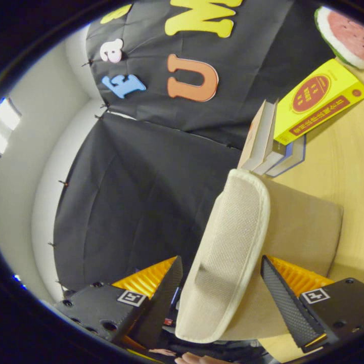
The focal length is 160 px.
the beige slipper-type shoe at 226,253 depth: 11.6cm
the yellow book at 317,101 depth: 19.5cm
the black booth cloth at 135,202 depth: 121.1cm
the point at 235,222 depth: 12.1cm
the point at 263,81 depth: 50.5cm
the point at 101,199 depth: 128.9cm
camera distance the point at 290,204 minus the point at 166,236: -95.8cm
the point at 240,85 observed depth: 59.1cm
